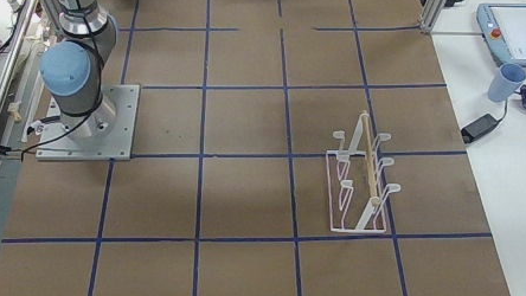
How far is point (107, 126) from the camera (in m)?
1.19
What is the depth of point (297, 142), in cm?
120.2
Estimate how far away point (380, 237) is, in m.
1.06
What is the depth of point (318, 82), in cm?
130.9
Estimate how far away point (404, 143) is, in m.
1.20
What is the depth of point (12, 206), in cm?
111.4
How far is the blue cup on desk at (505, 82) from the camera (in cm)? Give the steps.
Edge pixels: (493, 101), (517, 64)
True size ≈ 12.8 cm
Size in pixels = √((517 − 493)² + (101 − 64)²) = 44 px
Focal length ≈ 440 px
Depth = focal length × true size / size in pixels = 440 × 12.8 / 44 = 128.0 cm
